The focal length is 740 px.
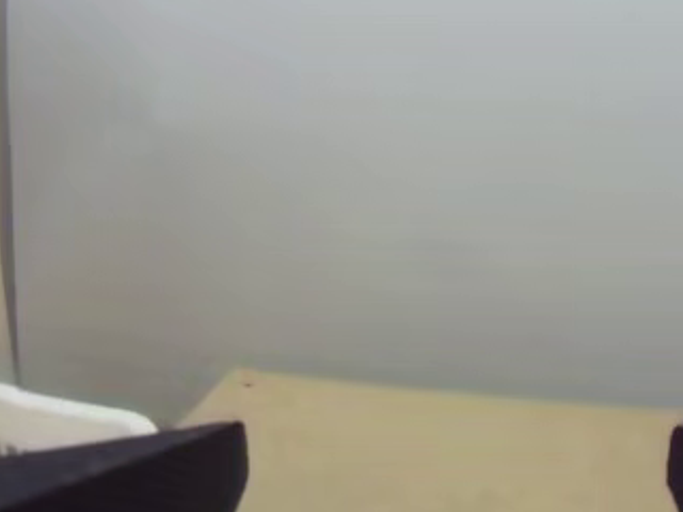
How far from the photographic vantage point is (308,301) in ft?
2.442

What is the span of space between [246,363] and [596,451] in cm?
41.7

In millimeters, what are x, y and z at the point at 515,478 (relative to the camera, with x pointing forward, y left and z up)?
(445, -108, -143)

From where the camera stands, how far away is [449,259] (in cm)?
68.9

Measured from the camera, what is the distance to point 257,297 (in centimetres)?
76.2

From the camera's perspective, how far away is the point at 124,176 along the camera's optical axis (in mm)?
782

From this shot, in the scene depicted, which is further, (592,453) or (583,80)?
(583,80)

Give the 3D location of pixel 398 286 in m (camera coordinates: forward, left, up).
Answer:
(0.711, -0.054, -0.030)

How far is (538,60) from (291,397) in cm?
36.0

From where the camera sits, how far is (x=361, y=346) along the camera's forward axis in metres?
0.737

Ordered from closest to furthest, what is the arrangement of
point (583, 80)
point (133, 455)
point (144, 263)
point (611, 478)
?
point (133, 455), point (611, 478), point (583, 80), point (144, 263)

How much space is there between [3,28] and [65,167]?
19.4 cm

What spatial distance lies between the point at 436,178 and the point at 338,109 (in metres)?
0.114

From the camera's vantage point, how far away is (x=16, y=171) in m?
0.832

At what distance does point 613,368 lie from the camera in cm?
66.2

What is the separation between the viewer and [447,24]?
0.642 meters

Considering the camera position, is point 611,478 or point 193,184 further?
point 193,184

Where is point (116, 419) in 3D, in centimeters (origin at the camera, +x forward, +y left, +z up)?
(51.1, 16.6, -11.7)

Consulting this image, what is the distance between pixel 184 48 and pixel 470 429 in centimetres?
47.4

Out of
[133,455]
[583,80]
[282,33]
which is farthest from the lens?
[282,33]

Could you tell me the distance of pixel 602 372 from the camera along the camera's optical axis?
666 mm

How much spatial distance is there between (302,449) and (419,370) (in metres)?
0.258

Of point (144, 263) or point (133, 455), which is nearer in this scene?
point (133, 455)
